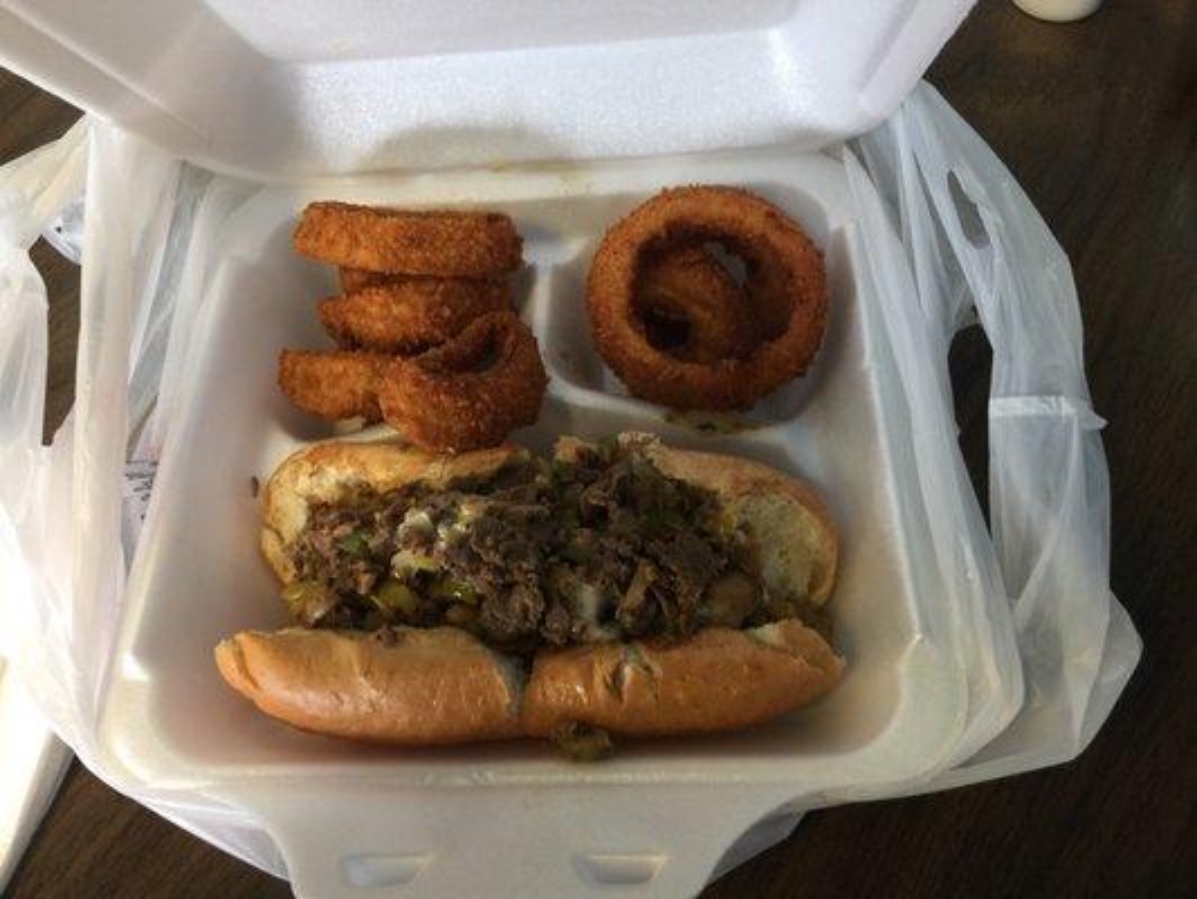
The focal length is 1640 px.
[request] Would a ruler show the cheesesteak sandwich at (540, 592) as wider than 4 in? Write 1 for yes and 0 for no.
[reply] 0
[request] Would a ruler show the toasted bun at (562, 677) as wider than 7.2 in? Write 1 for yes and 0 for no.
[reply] 0
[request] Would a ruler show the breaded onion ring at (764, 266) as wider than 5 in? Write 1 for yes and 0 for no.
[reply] 0
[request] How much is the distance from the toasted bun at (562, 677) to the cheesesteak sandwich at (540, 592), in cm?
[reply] 2.5
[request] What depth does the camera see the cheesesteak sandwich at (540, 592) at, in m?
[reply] 0.466
